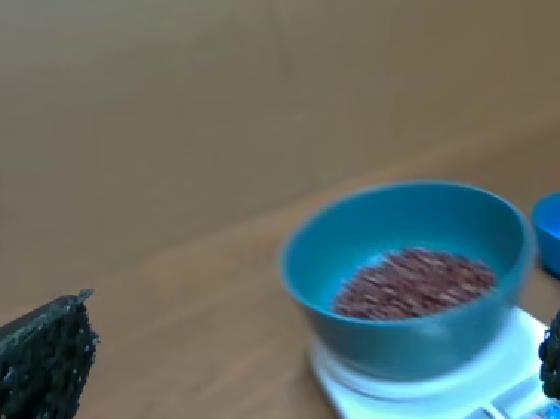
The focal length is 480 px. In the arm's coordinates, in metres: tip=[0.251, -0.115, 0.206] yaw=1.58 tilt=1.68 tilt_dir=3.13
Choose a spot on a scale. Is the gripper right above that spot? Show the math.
Scale: pixel (448, 382)
Where the gripper would land: below the picture
Gap right in the picture ≈ 0.041 m
Gap up in the picture ≈ 0.155 m
Picture right, in the arm's axes = (cos(yaw), sin(yaw)) = (cos(1.58), sin(1.58)) = (-0.009, 1.000)
Picture up, in the arm's axes = (-sin(yaw), cos(yaw)) = (-1.000, -0.009)
Move = gap right × picture right + gap up × picture up = 0.041 × (-0.009, 1.000) + 0.155 × (-1.000, -0.009) = (-0.155, 0.040) m
Goal = tip + move = (0.251, -0.115) + (-0.155, 0.040) = (0.096, -0.075) m
Length of the move = √((-0.155)² + 0.040²) = 0.160 m
Lined up (within 0.02 m)? 0.160 ≥ 0.02, so no
